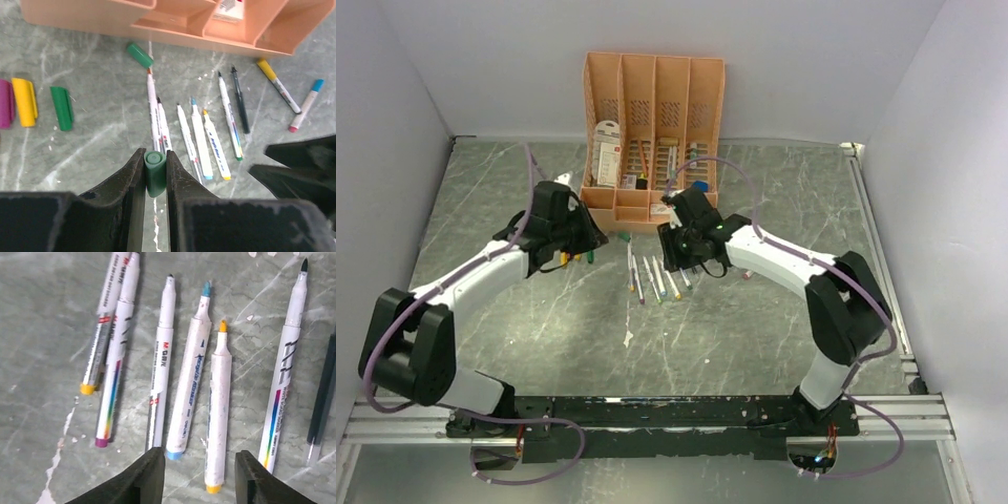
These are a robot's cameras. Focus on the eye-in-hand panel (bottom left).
I want to know how far the pens at 188,379 is from the camera. [cm] Use a full sentence.
From the viewpoint of this photo, the pens at 188,379 is 20.2 cm away.
How far do the fingertips need to slide left or right to match up with the pens at 188,379 (cm)? Use a full sentence.
The horizontal offset in the image from the tool tip to the pens at 188,379 is 1.0 cm left.
